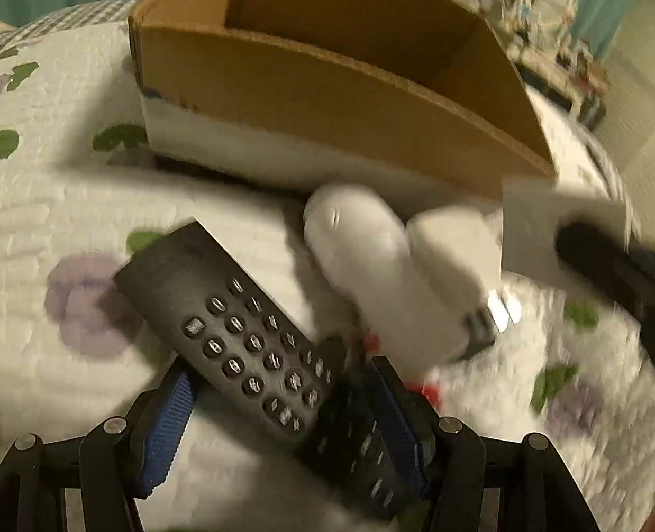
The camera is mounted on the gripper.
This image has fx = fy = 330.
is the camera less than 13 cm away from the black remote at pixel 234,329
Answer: yes
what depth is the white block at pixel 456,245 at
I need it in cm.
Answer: It's 14.5 cm away.
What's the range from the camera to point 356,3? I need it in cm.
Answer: 20.5 cm, roughly.
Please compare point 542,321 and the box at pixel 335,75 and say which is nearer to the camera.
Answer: Going with the box at pixel 335,75.
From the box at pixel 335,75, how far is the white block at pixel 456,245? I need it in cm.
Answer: Looks like 9.1 cm.
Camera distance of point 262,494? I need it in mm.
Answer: Looks like 98 mm.
